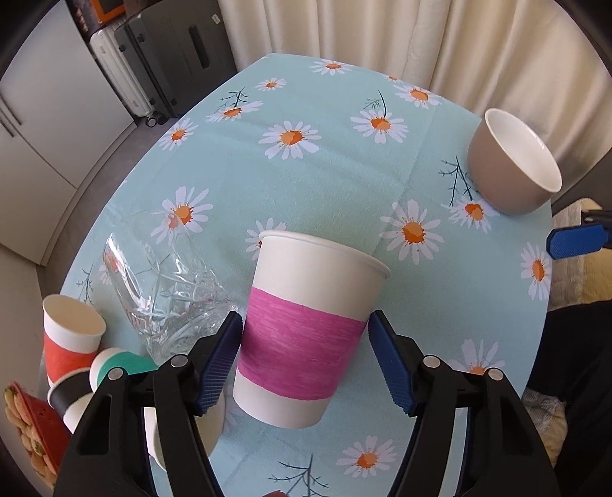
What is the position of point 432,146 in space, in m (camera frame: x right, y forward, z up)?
(0.135, 0.208, 0.117)

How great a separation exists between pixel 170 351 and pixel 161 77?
103.2cm

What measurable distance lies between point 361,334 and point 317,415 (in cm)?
5.0

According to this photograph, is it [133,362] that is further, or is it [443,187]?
[443,187]

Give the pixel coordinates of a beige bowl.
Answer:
(513, 164)

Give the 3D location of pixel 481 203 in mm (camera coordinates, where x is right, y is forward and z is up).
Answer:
(171, 182, 51)

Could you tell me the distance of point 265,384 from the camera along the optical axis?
0.311ft

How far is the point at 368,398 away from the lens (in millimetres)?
139

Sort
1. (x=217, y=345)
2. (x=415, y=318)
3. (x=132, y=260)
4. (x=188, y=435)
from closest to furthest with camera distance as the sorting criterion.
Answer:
(x=188, y=435)
(x=217, y=345)
(x=132, y=260)
(x=415, y=318)

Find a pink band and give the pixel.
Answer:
[306, 337]

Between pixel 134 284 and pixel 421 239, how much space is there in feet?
0.670

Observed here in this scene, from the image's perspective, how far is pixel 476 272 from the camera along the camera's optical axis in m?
0.161

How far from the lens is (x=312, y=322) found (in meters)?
0.094

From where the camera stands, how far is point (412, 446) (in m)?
0.043

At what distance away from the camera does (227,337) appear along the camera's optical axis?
94mm

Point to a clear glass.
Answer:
(168, 302)

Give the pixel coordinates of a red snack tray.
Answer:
(31, 424)

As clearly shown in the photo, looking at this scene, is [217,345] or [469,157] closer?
[217,345]

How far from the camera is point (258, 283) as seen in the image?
0.348 ft

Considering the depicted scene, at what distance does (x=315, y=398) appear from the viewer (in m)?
0.098

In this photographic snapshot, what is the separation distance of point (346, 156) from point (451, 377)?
0.650ft
